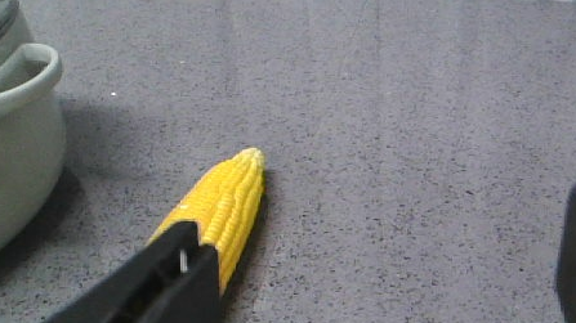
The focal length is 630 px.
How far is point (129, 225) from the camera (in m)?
0.43
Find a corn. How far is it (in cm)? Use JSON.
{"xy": [223, 209], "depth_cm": 37.7}
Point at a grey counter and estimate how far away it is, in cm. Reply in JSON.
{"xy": [480, 101], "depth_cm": 56.3}
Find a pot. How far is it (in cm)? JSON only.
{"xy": [3, 155], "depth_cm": 36.4}
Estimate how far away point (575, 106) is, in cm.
55.5
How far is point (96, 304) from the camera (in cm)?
8.4
